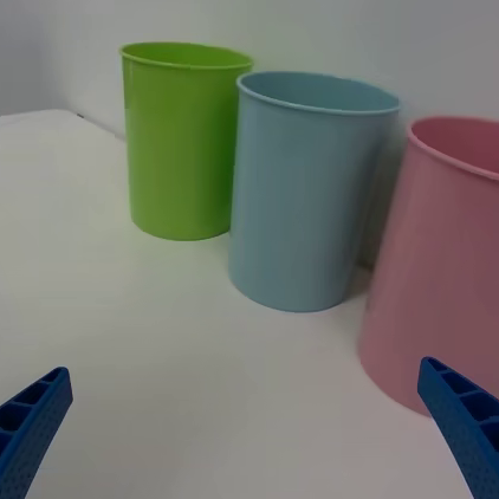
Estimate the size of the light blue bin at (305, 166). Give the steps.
True size ≈ 26.3 cm
Edges: (307, 310), (319, 75)
Size in the image = √((319 - 307)² + (310 - 75)²) = 235 px
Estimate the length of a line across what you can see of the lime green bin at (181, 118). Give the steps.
True size ≈ 26.5 cm
Edges: (186, 44), (186, 239)
Size in the image = 239 - 44 = 195 px
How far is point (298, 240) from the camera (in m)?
0.464
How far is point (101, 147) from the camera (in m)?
0.876
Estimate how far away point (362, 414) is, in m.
0.399
